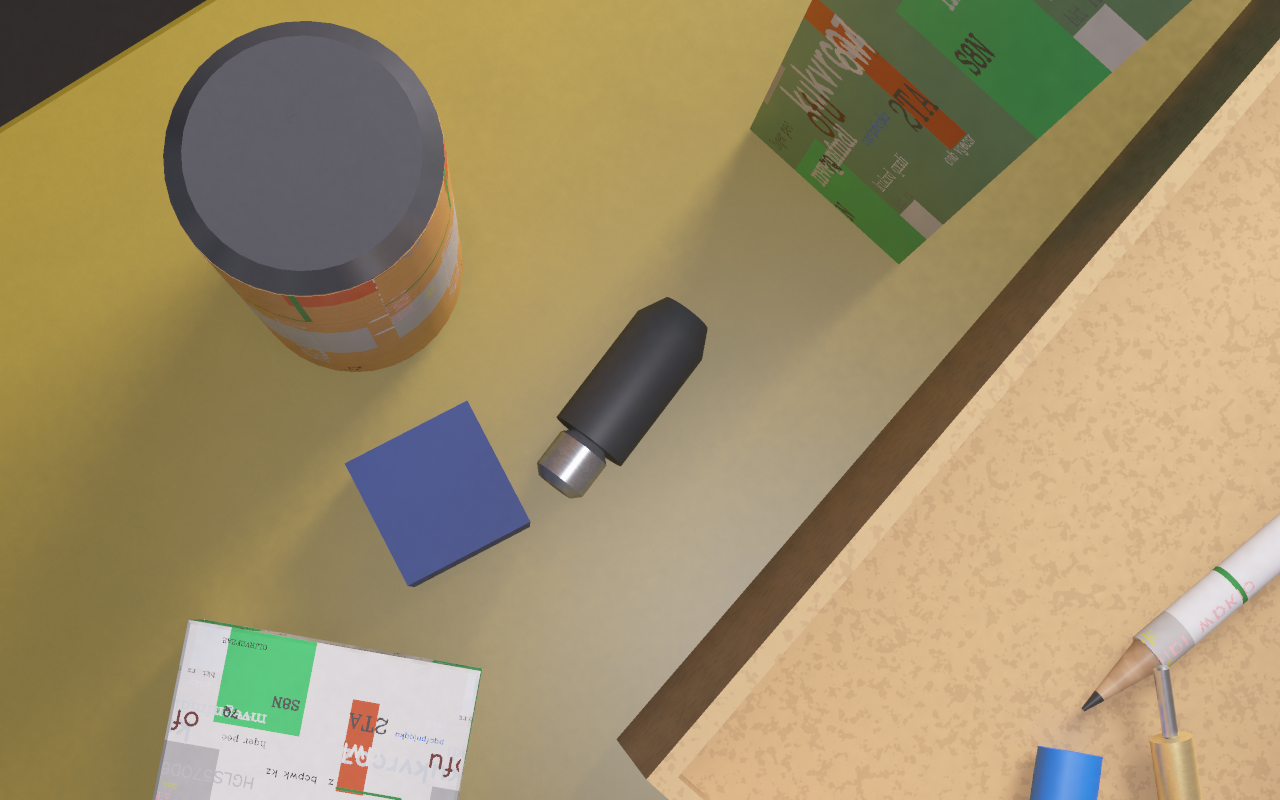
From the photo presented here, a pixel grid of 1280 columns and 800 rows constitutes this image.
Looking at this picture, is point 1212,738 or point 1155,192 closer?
point 1155,192

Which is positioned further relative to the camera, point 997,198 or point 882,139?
point 997,198

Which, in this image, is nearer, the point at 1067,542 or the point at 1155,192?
the point at 1155,192

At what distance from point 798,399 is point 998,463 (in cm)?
5.3

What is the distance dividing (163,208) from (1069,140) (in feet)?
0.76

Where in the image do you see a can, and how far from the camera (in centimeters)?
(320, 191), 38.3 centimeters

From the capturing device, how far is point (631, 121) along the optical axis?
525 mm

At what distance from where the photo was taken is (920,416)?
18.19 inches

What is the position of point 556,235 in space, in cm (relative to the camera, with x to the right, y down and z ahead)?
(-2.1, -4.2, 52.1)

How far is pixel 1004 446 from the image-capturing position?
0.52 m

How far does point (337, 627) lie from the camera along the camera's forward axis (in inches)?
19.98

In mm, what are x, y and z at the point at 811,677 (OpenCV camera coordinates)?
(43, 69, 510)

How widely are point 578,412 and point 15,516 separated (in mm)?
142

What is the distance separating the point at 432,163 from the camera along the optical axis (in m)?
0.39

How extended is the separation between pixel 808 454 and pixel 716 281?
0.164 ft

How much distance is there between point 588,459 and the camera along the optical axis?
499mm

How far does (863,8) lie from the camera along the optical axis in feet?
1.30

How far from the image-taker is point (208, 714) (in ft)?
1.56
